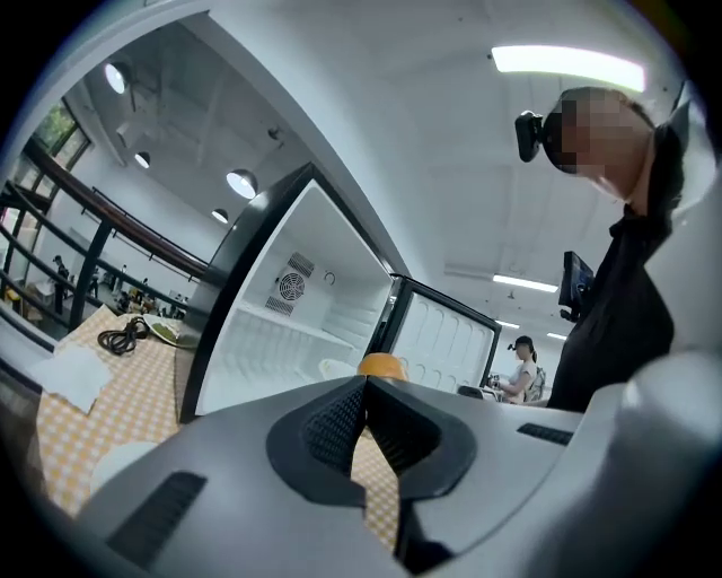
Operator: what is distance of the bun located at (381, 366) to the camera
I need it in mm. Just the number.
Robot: 213
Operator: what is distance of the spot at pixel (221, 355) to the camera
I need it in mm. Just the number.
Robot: 342
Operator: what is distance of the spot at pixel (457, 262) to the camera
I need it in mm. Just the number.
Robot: 3816
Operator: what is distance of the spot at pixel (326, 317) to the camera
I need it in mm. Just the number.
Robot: 598
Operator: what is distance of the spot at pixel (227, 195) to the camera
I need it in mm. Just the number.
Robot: 3038
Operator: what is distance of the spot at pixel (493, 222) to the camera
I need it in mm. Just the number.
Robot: 2486
